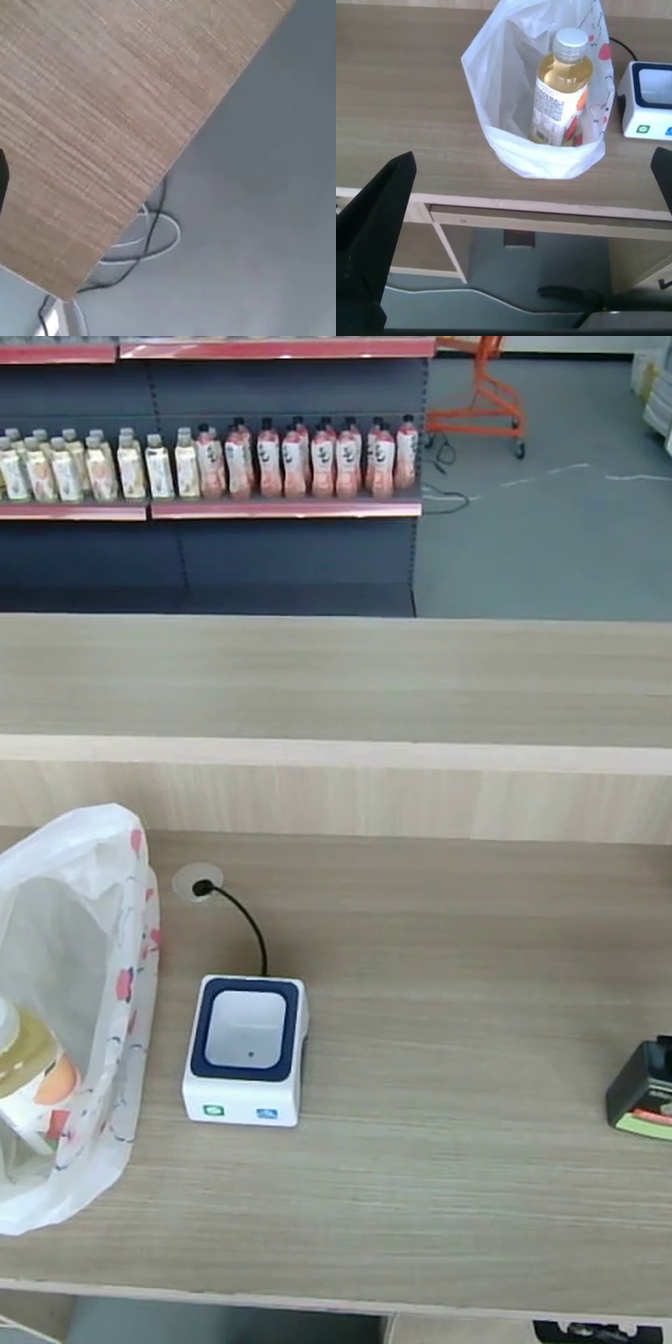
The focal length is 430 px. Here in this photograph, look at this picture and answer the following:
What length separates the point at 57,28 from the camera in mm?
213

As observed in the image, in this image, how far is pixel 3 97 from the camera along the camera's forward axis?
211 mm

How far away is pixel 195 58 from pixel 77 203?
101 millimetres

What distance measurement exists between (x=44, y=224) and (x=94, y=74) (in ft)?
0.28

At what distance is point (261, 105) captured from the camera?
1.05 meters

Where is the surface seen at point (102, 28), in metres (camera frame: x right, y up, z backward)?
(-0.034, 0.071, -0.220)

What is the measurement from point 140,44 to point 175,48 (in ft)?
0.06

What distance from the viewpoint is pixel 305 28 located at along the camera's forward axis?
1.02 metres

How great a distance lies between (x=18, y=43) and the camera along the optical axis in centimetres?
20.8

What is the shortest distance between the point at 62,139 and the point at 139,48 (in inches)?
2.45

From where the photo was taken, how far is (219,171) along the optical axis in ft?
3.51

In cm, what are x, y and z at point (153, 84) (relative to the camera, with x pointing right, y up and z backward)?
(-0.9, 4.5, -23.3)

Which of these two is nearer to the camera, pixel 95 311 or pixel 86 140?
pixel 86 140

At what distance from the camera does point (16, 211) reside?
22.2 centimetres

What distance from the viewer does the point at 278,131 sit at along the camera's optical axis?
105.3 cm

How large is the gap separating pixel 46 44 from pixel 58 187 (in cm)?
7.3

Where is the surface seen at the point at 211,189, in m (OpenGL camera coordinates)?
(0.104, -0.054, -1.079)

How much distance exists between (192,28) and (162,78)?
3.1 centimetres

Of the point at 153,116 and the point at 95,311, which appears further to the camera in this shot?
the point at 95,311

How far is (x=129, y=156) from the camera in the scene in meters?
0.24
